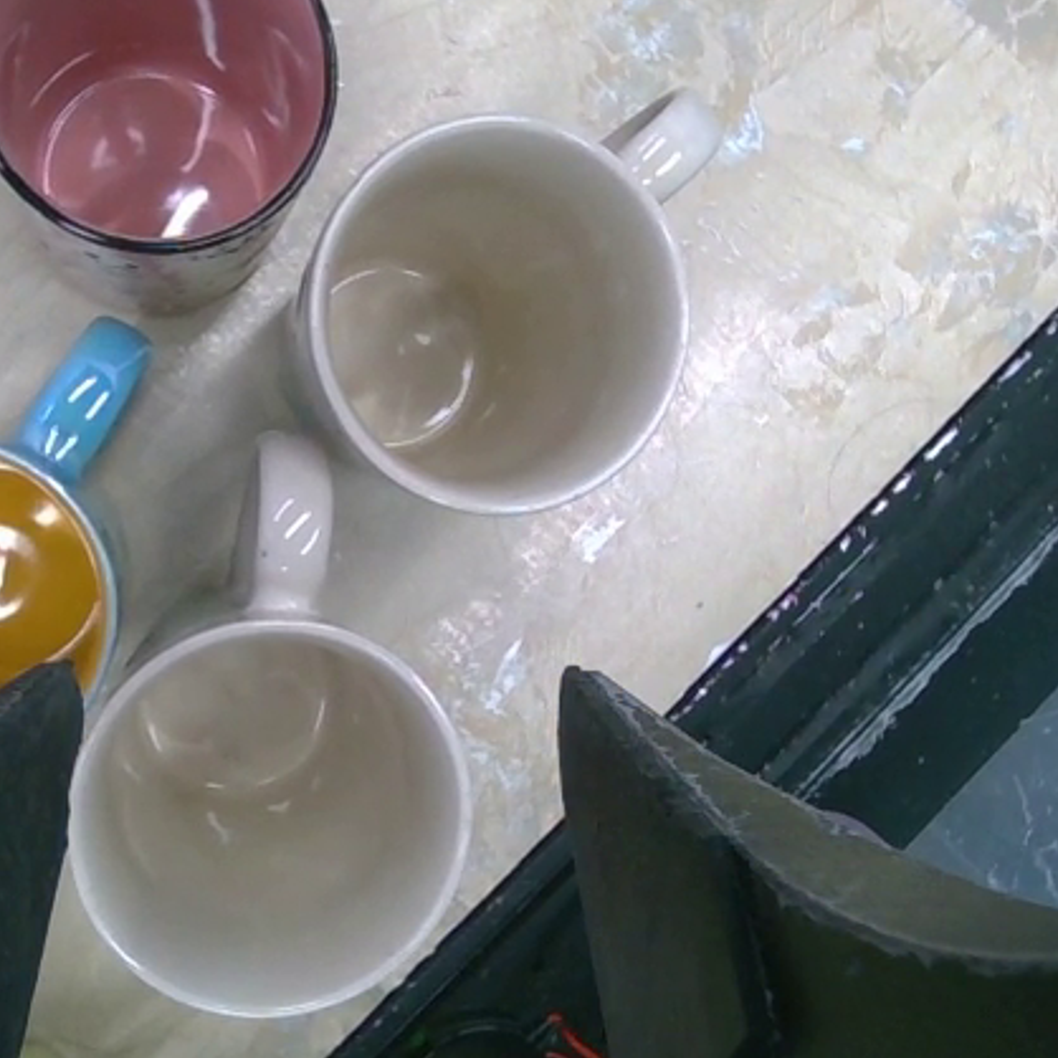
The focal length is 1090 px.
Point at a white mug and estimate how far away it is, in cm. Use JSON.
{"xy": [274, 785], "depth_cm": 37.9}
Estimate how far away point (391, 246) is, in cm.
34.2
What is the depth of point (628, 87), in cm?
39.9
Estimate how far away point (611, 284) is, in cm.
28.4
